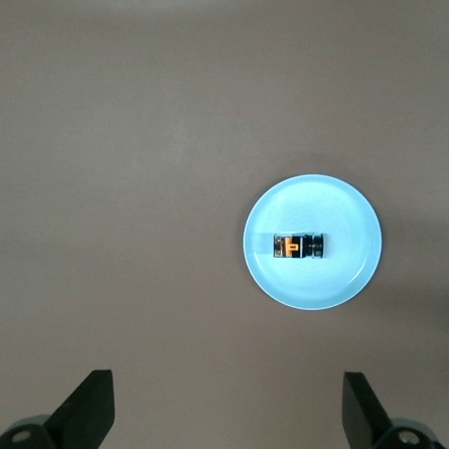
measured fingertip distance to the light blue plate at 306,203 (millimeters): 398
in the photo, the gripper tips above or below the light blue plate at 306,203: below
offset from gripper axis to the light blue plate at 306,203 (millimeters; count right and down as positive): 83, -87
